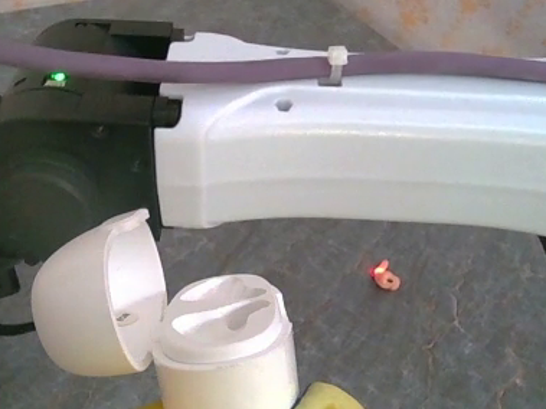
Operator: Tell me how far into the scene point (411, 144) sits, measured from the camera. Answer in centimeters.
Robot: 19
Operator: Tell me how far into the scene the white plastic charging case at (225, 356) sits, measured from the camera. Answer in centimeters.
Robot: 7
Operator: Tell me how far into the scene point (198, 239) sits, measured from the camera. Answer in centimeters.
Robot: 48
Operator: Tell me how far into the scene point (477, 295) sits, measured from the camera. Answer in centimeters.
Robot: 54
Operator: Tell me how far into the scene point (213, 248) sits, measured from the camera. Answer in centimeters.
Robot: 48
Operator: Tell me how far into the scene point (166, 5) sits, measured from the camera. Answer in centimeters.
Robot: 74
